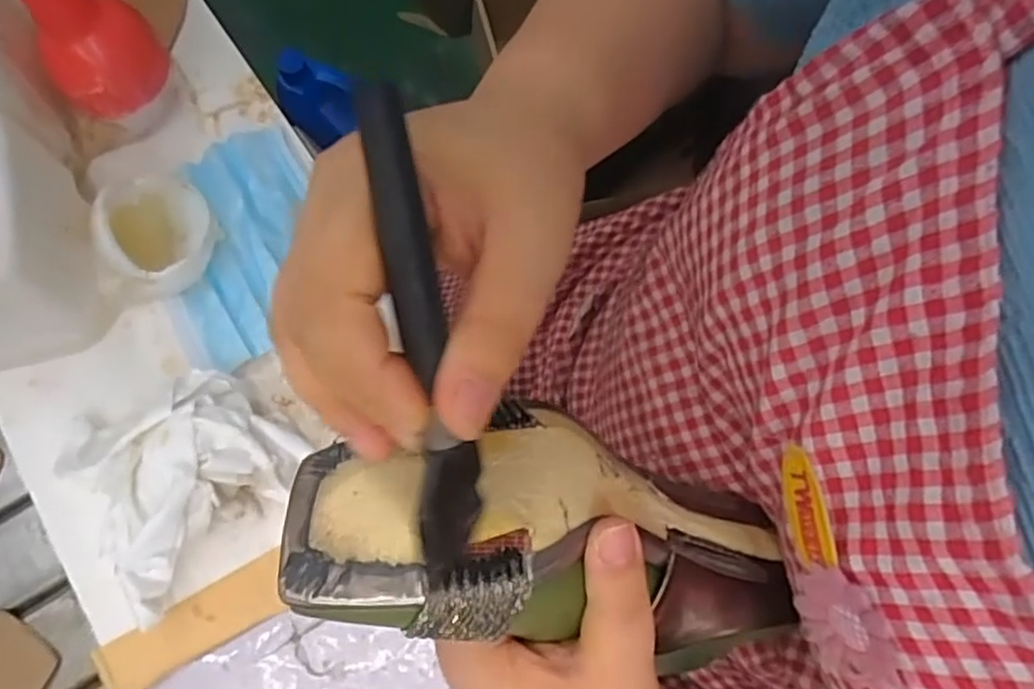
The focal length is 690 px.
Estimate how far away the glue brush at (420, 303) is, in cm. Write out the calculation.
Opposite edges: (383, 80), (456, 572)
True size across the view ≈ 13.5 cm
Size in pixels = √((456 - 383)² + (572 - 80)²) = 497 px
Distance = focal length · true size / size in pixels = 690 · 13.5 / 497 = 18.7 cm
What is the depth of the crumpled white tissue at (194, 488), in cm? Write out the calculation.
Opposite edges: (112, 573), (286, 418)
True size across the view ≈ 13.2 cm
Size in pixels = √((286 - 112)² + (573 - 418)²) = 233 px
Distance = focal length · true size / size in pixels = 690 · 13.2 / 233 = 39.1 cm
